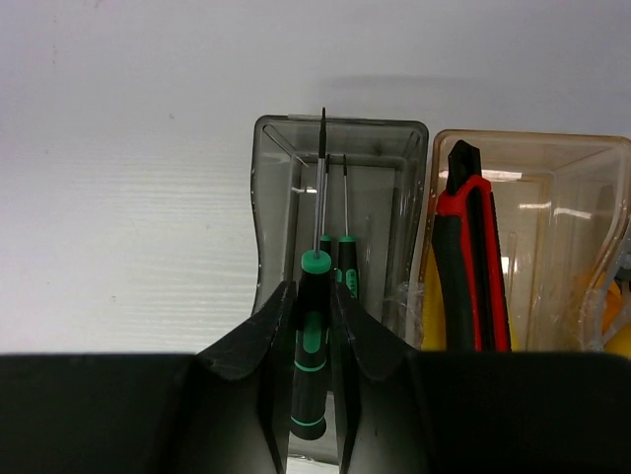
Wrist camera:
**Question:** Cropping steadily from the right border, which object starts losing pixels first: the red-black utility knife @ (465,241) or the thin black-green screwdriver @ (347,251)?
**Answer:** the red-black utility knife

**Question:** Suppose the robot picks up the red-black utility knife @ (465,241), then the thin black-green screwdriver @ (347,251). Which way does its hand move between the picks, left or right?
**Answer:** left

